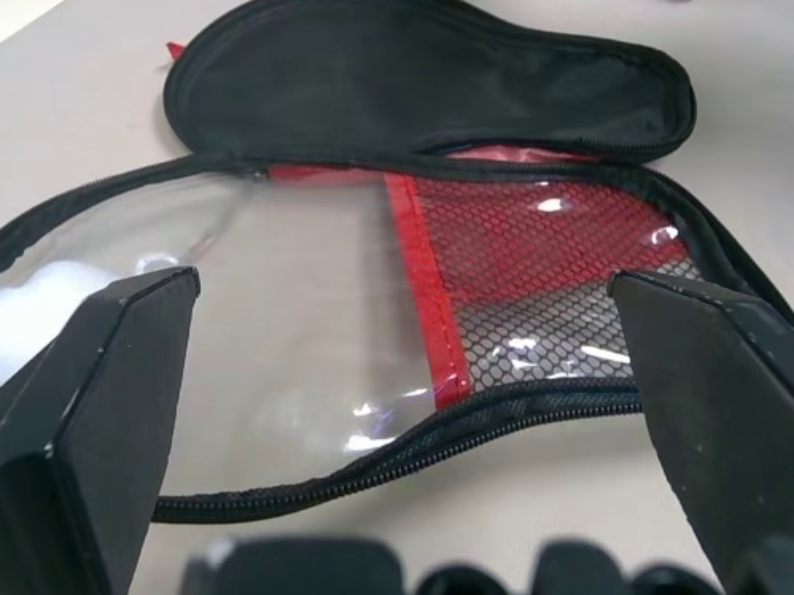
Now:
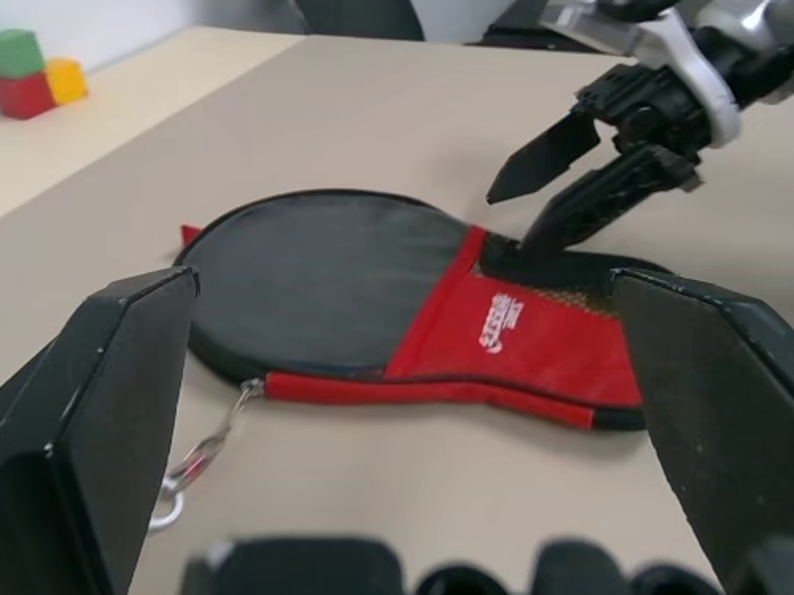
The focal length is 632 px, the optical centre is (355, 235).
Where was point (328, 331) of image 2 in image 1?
[330, 122]
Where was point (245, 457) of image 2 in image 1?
[251, 241]
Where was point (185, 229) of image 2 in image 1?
[172, 46]
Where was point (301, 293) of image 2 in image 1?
[301, 91]
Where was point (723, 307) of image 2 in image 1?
on the gripper
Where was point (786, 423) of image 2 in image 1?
on the gripper
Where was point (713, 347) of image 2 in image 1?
on the gripper
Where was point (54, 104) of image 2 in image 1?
out of view
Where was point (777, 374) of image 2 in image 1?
on the gripper
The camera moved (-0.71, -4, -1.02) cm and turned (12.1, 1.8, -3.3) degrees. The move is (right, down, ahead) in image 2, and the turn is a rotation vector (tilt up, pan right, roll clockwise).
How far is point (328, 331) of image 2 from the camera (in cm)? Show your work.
Same point in image 1: (330, 122)
Lens distortion: small
Corrected for the turn = (330, 122) rotated by (-12.1, -1.8, 3.3) degrees = (313, 255)
Parallax in y = 255 - 331 = -76 px
Pixels from centre = 255 - 235 = 20 px
Depth = (focal length * move down - pixels from centre * move ahead) / parallax = (632 * (-4) - 20 * (-1.02)) / (-76) = (-2528 - (-20.4)) / (-76) = -2507.6 / (-76) = 33.0 cm
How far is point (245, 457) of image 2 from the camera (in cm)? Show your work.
Same point in image 1: (251, 241)
Lens distortion: small
Corrected for the turn = (251, 241) rotated by (-12.1, -1.8, 3.3) degrees = (224, 370)
Parallax in y = 370 - 457 = -87 px
Pixels from centre = 370 - 235 = 135 px
Depth = (focal length * move down - pixels from centre * move ahead) / parallax = (632 * (-4) - 135 * (-1.02)) / (-87) = (-2528 - (-137.7)) / (-87) = -2390.3 / (-87) = 27.5 cm
